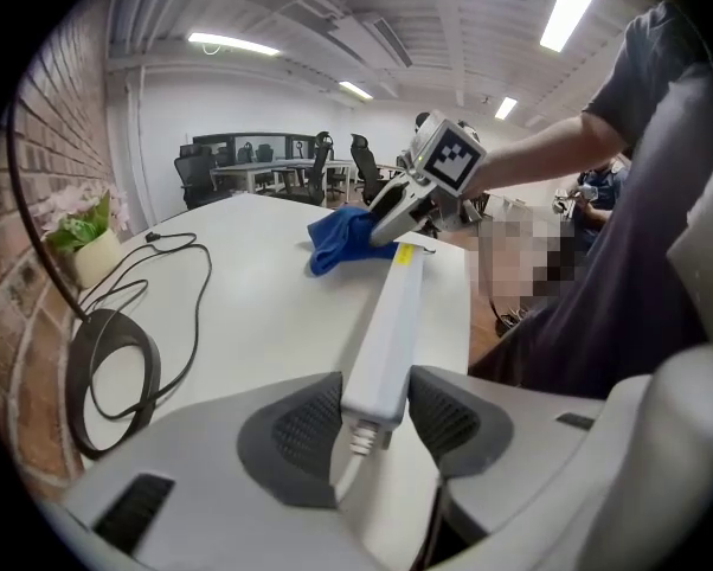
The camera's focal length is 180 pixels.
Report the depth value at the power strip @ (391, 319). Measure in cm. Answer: 12.4 cm
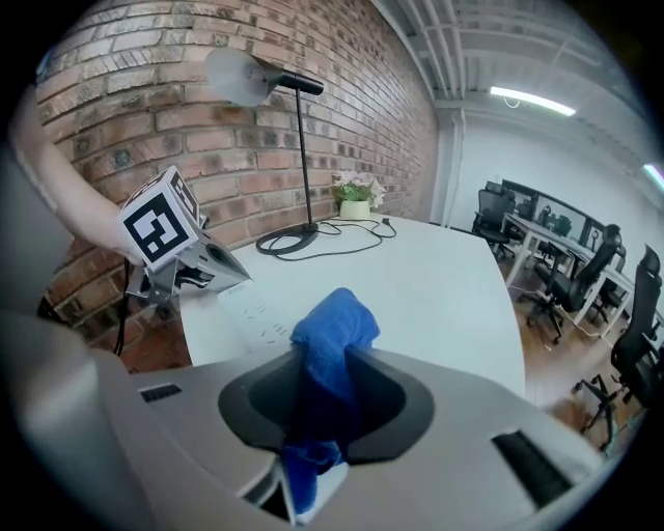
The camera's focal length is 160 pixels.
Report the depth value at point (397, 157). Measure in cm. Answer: 100.9 cm
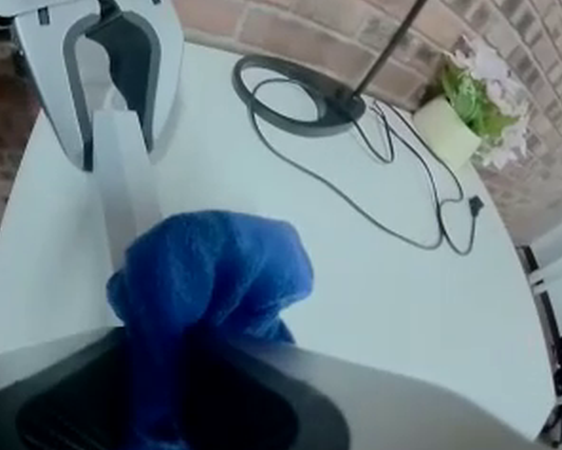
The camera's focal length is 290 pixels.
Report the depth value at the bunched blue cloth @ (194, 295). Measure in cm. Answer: 10.6 cm
